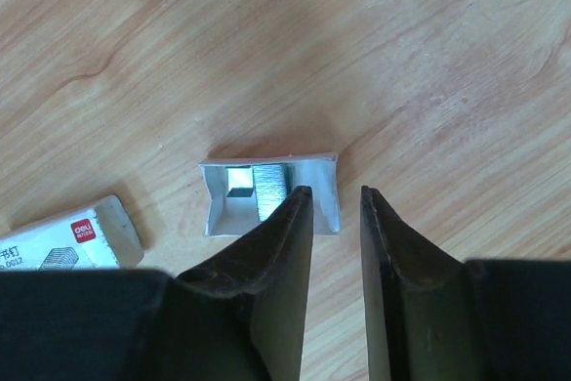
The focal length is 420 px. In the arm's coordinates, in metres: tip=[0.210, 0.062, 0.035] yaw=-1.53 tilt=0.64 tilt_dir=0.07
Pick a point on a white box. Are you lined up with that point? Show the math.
White box: at (86, 238)
Spot straight below the gripper: (322, 184)
Error right in the picture ≈ -0.092 m
Error up in the picture ≈ -0.019 m
Picture right, in the arm's axes = (cos(yaw), sin(yaw)) = (cos(-1.53), sin(-1.53)) = (0.041, -0.999)
Picture up, in the arm's axes = (-sin(yaw), cos(yaw)) = (0.999, 0.041)
Move = error right · picture right + error up · picture up = -0.092 · (0.041, -0.999) + (-0.019) · (0.999, 0.041) = (-0.023, 0.091) m
New position = tip + move = (0.210, 0.062) + (-0.023, 0.091) = (0.187, 0.153) m
Length of the move = √((-0.023)² + 0.091²) = 0.094 m
Lined up (within 0.02 m)? 0.094 ≥ 0.02, so no
